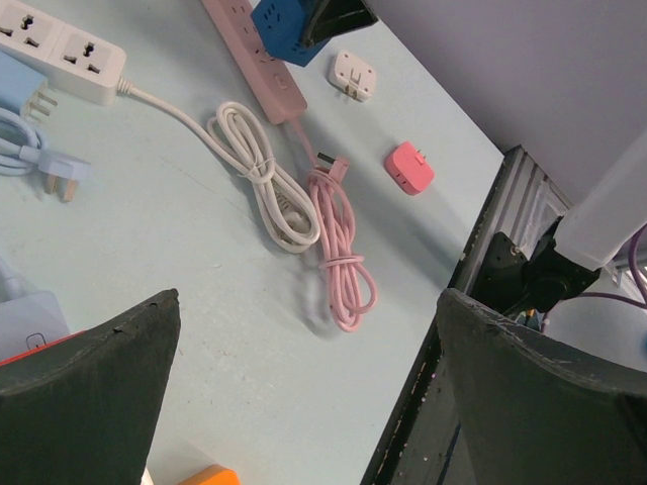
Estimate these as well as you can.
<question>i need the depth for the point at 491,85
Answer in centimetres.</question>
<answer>72.7 centimetres</answer>
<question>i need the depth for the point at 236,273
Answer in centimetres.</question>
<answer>42.6 centimetres</answer>
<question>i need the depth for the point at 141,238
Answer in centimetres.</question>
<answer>38.8 centimetres</answer>
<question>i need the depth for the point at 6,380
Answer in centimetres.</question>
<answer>7.1 centimetres</answer>
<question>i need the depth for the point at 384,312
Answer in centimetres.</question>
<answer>51.0 centimetres</answer>
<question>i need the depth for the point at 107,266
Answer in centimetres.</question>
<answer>36.6 centimetres</answer>
